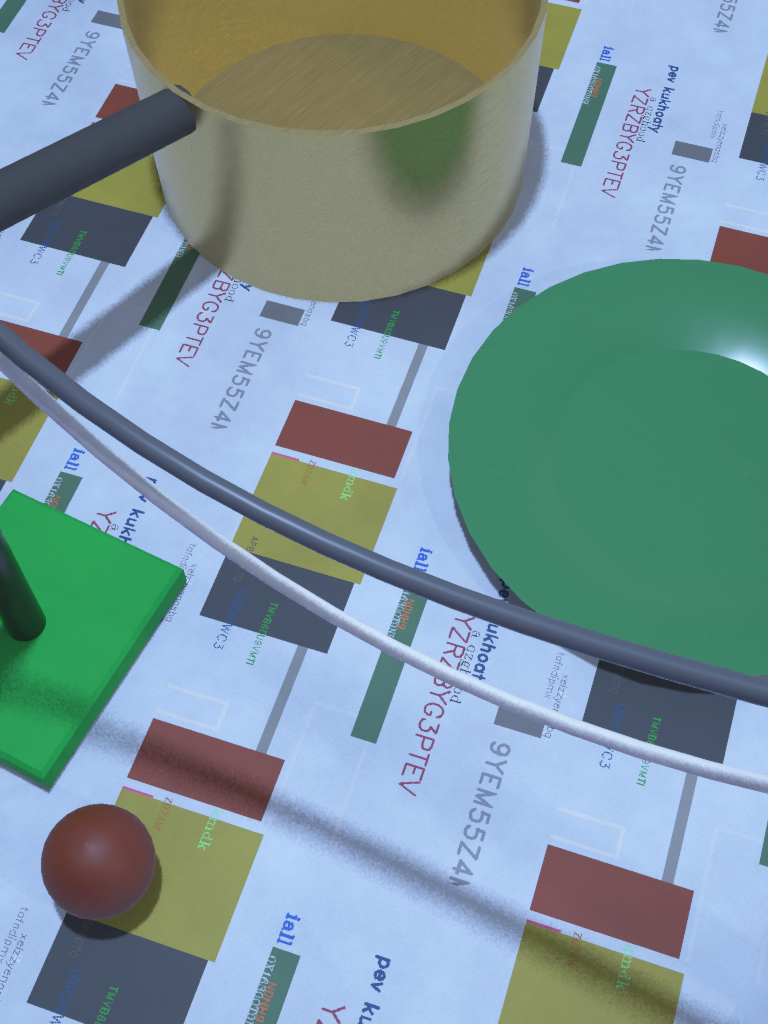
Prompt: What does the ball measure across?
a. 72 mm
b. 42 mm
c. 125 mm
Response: b

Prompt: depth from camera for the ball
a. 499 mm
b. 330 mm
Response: a

